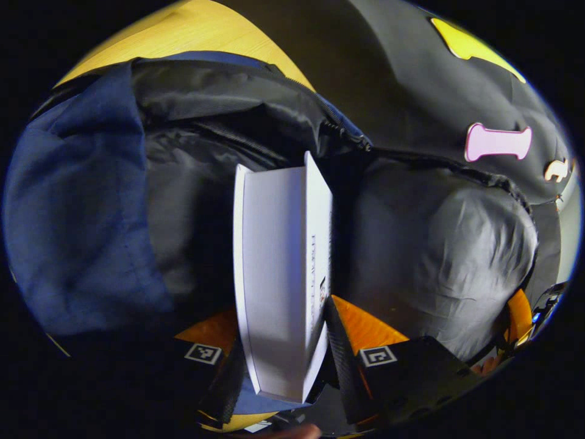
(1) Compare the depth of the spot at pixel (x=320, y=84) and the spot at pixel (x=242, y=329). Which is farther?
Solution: The spot at pixel (x=320, y=84)
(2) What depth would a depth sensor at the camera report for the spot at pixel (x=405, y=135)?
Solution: Approximately 16 in
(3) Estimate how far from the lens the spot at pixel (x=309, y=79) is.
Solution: Approximately 12 in
